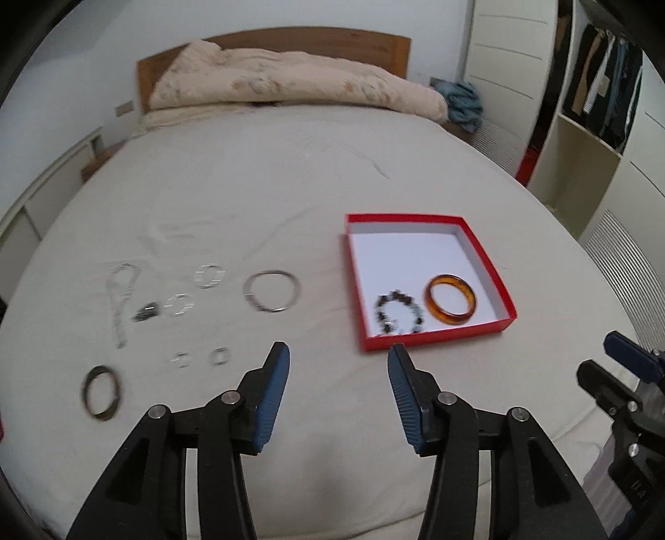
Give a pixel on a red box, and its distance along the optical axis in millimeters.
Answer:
(491,266), 317 millimeters

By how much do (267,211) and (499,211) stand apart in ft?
1.664

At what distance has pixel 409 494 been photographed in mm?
164

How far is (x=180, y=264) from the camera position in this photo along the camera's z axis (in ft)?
1.066

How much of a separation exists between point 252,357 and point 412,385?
8.06 inches

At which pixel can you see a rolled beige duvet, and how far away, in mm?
(291, 89), 942 mm

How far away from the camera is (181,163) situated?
0.572 meters

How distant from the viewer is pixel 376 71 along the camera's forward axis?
1.033m

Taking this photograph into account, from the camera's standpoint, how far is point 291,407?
0.218 meters

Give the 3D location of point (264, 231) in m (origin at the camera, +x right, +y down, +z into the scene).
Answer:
(-0.115, -0.078, 0.379)

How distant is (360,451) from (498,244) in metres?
0.419

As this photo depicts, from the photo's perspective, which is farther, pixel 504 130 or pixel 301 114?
pixel 504 130

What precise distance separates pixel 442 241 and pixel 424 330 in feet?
0.557

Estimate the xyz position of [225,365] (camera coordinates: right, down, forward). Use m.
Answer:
(-0.118, 0.087, 0.238)

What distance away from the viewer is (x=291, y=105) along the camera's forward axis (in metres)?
1.024

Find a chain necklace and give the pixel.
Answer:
(121, 297)

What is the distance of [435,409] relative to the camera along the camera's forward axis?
7.4 cm

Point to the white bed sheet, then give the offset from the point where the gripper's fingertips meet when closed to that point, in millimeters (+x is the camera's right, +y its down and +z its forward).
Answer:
(291, 187), offset (-92, -221, 343)

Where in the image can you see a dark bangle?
[101, 393]

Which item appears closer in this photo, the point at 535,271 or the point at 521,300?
the point at 521,300

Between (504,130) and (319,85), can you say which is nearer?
(319,85)

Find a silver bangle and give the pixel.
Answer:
[271, 291]

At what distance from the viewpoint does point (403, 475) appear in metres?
0.178
